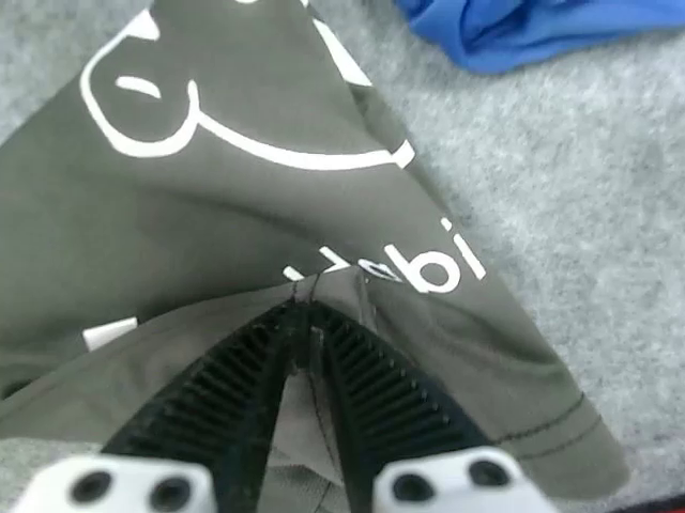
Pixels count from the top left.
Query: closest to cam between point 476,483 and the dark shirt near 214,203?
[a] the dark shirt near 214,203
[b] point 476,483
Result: [b]
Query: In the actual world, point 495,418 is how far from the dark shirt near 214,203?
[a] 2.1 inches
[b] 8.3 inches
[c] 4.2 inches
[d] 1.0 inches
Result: [c]
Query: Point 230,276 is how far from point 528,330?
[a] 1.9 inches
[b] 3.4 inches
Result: [b]
